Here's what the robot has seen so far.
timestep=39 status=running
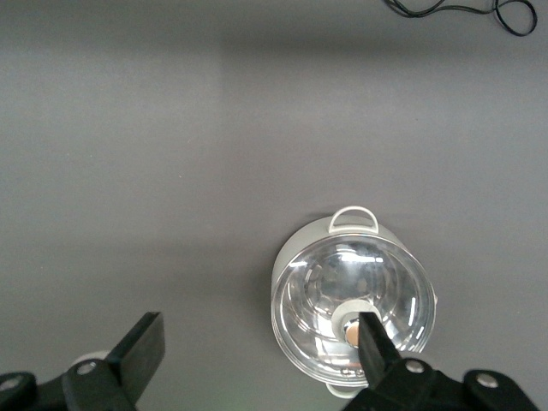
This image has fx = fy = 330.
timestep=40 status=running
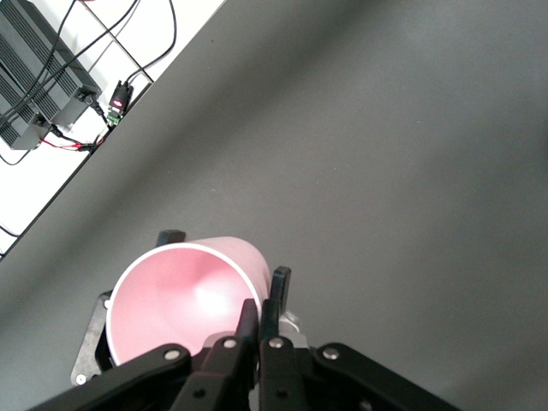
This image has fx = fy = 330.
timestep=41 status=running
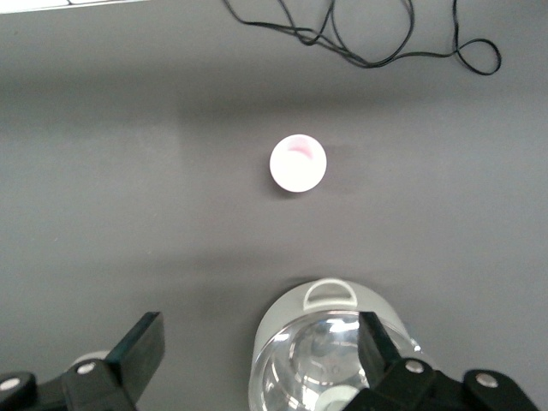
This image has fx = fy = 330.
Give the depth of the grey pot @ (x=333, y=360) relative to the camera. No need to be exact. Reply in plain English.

It's 55 cm away.

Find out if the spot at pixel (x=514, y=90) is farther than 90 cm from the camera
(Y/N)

N

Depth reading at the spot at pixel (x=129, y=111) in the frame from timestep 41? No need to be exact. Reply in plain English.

Roughly 54 cm from the viewpoint.

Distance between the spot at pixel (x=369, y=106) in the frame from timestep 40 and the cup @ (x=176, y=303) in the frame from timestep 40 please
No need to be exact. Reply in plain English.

Straight line: 51 cm.

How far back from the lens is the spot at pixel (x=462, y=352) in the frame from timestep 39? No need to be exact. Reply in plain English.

Looks like 63 cm.

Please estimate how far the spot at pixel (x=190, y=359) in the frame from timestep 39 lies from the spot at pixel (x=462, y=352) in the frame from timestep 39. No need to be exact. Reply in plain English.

That's roughly 53 cm.

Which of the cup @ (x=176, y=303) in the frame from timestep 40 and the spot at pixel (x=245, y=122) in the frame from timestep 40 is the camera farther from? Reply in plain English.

The spot at pixel (x=245, y=122) in the frame from timestep 40 is further away.

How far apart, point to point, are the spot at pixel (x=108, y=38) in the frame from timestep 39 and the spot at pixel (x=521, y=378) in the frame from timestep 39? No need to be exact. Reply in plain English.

About 98 cm apart.

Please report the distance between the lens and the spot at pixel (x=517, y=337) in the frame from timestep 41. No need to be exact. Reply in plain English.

Roughly 55 cm.

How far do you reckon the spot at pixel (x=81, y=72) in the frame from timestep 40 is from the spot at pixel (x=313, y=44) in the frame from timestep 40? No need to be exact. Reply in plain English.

About 48 cm.

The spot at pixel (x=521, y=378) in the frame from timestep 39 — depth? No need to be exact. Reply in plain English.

It's about 64 cm away.

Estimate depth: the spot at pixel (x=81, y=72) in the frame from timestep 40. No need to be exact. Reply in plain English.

It's about 68 cm away.

